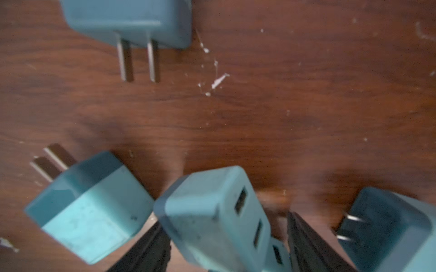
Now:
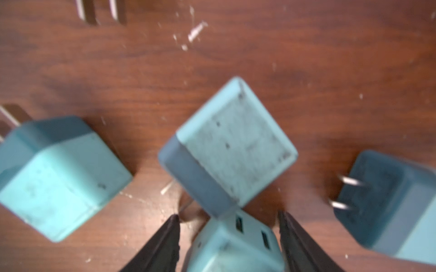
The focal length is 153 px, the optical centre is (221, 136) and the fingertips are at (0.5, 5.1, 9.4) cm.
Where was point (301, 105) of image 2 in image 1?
[311, 145]
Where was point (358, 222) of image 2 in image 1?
[359, 253]
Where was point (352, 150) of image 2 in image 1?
[355, 185]
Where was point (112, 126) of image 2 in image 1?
[139, 158]
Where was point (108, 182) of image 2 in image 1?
[138, 213]
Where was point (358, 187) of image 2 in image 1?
[360, 222]
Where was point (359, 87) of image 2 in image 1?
[364, 132]
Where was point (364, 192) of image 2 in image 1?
[366, 225]
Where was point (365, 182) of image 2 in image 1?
[366, 219]
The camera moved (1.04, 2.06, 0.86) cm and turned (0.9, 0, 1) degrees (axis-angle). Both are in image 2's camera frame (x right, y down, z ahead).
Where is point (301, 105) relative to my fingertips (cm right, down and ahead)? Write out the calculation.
Match in image 1: (311, 145)
Lens distortion: small
Without the rotation = (311, 145) rotated by (-0.9, 0, -1) degrees = (311, 146)
Parallax in y = 146 − 105 = 41 px
Pixels from centre = 146 − 136 = 10 px
Depth = (focal length × move down − pixels from centre × move ahead) / parallax = (153 × 2.06 − 10 × 0.86) / 41 = (315.18 − 8.6) / 41 = 306.58 / 41 = 7.5 cm
Right of the camera = (x − centre x) × depth / focal length = (301 − 221) × 7.5 / 153 = 3.9 cm
Down from the camera = (y − centre y) × depth / focal length = (105 − 136) × 7.5 / 153 = -1.5 cm
Offset = (right, down, depth) − fingertips = (3.9, -1.5, 7.5) − (0.5, 5.1, 9.4) = (3.4, -6.6, -1.9) cm
Would closing now pinch that exact spot? no
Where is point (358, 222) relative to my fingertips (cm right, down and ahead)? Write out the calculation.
Match in image 1: (359, 253)
Lens distortion: small, but non-square pixels can throw off triangulation
Depth ≈ 7.7 cm
Right of the camera ≈ 6.9 cm
Down from the camera ≈ 4.1 cm
Offset = (right, down, depth) − fingertips = (6.9, 4.1, 7.7) − (0.5, 5.1, 9.4) = (6.4, -1.0, -1.7) cm
Would closing now pinch that exact spot? no
